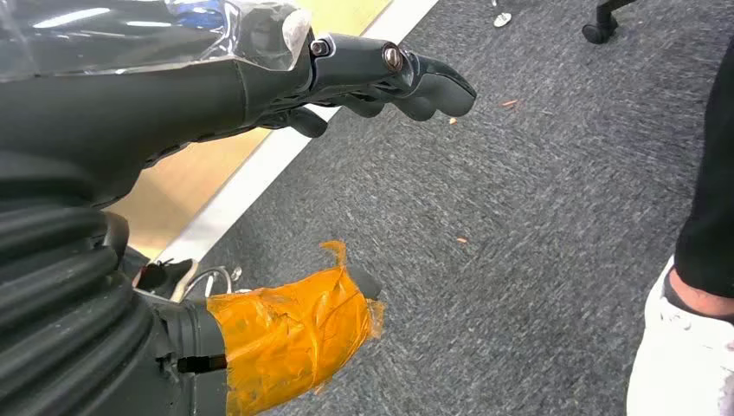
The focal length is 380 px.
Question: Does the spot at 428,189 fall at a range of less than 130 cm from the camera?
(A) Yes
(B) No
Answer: A

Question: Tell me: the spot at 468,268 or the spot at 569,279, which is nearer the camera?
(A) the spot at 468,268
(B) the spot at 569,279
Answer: B

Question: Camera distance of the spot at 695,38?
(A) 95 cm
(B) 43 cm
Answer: B

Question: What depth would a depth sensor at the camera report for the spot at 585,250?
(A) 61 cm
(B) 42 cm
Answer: B

